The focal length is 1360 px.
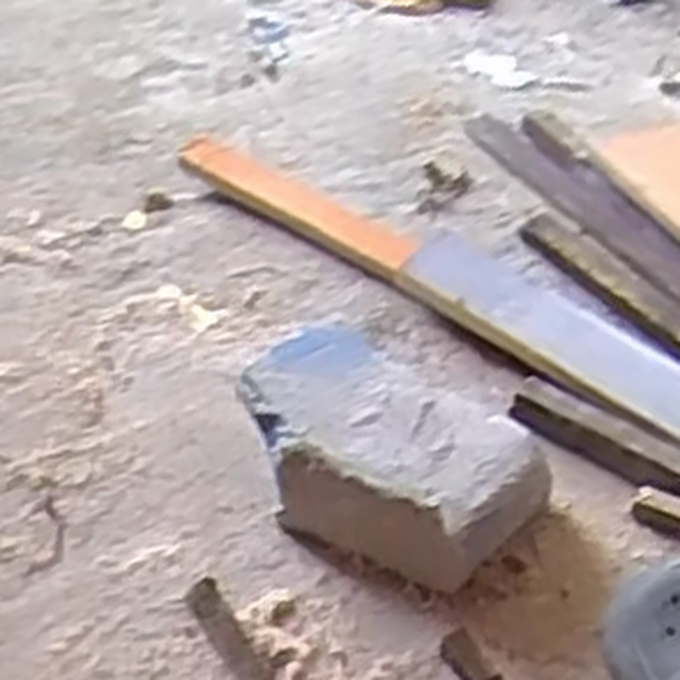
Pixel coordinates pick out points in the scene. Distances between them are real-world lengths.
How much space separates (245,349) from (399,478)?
9.29 inches

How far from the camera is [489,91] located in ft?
4.594

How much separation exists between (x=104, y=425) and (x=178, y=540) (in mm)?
124

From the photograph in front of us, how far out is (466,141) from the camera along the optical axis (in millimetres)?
1325

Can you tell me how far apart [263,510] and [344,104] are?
1.764ft

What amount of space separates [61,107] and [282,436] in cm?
55.7

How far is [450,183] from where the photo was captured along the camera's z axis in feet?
4.168

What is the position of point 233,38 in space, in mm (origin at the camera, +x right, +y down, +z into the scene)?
(-110, -314, 1462)

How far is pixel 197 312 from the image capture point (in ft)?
3.652

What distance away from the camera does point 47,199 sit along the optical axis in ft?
3.979

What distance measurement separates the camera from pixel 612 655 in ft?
2.875

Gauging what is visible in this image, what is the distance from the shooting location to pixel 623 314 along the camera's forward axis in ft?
3.664

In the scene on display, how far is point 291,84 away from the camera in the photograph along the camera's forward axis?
138.4cm

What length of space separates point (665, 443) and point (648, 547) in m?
0.082

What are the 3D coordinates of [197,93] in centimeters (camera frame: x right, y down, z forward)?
(-14.0, -24.2, 137.3)

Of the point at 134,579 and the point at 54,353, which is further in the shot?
the point at 54,353

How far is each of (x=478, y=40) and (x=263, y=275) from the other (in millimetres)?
499

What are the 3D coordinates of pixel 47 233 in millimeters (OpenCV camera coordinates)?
(-247, -88, 1173)

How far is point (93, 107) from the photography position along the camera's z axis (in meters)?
1.346
